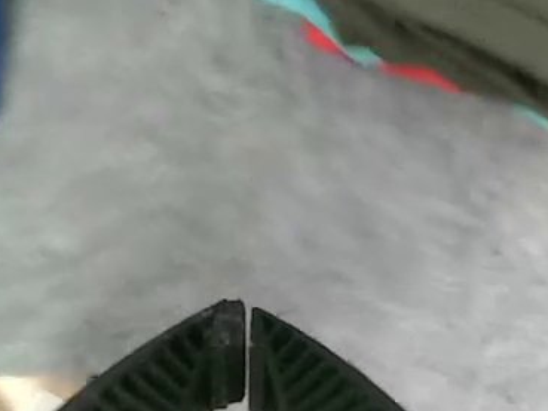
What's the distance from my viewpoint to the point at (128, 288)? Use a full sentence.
Looking through the camera, the point at (128, 288) is about 0.227 m away.
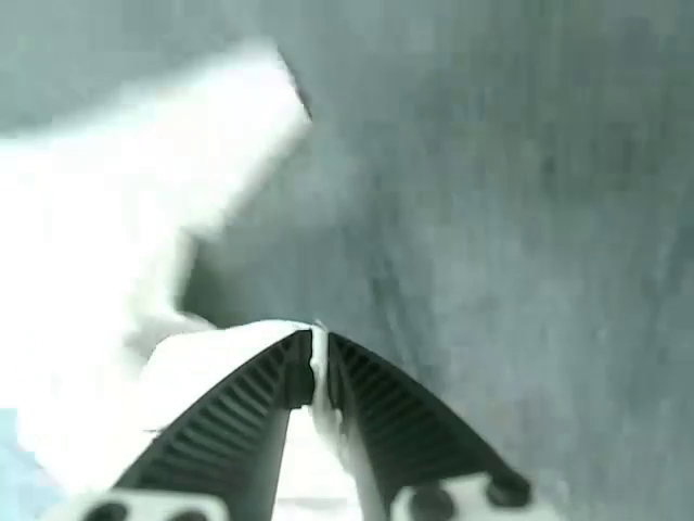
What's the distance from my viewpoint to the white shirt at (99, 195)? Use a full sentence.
Looking through the camera, the white shirt at (99, 195) is about 0.241 m away.
